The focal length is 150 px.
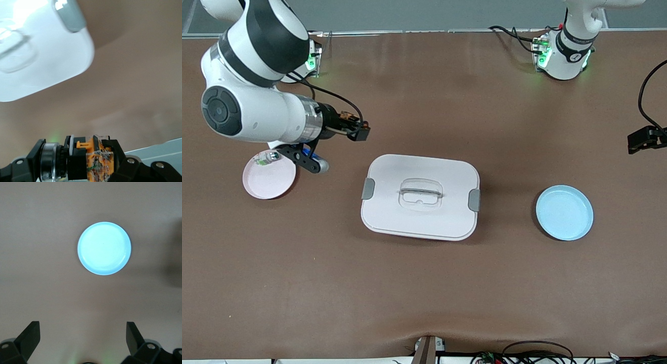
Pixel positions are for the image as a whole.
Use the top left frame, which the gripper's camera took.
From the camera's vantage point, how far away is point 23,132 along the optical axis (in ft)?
2.564

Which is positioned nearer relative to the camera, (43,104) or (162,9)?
(162,9)

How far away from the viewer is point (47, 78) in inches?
13.77

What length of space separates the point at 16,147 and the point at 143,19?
96.3cm

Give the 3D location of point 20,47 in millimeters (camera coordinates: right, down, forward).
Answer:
(-147, -90, 302)

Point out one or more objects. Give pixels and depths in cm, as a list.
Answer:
- switch [92, 159]: 12.3 cm
- box [42, 49]: 30.1 cm

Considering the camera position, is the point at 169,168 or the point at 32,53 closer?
the point at 169,168

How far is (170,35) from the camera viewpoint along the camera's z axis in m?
0.412

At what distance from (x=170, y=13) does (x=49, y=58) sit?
327 mm

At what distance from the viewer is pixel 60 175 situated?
124mm

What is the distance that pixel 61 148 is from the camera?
0.134 metres

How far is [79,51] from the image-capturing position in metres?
0.295

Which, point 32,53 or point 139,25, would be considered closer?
point 32,53

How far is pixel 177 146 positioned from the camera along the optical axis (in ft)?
2.355

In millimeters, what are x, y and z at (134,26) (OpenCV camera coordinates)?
(119, -176, 404)

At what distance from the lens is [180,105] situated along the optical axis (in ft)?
1.887

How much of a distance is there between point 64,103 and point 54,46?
35.5 centimetres

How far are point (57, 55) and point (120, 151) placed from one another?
0.240 meters
